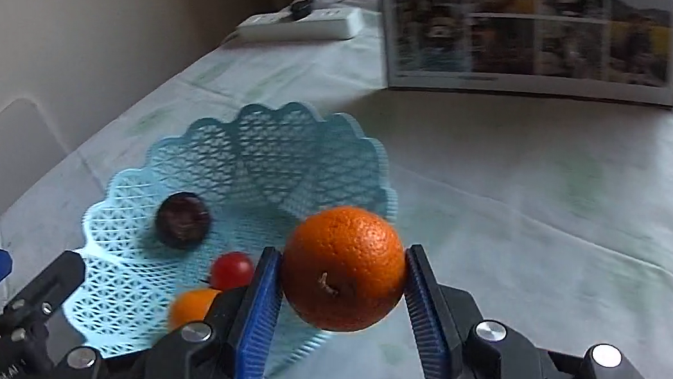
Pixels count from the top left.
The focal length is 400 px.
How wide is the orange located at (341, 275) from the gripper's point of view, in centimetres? around 3.6 centimetres
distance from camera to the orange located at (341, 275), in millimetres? around 103 millimetres
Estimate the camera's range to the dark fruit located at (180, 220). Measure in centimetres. around 25.8 centimetres
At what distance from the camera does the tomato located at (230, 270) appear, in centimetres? around 21.6 centimetres
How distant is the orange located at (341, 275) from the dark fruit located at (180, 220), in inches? around 7.6 inches
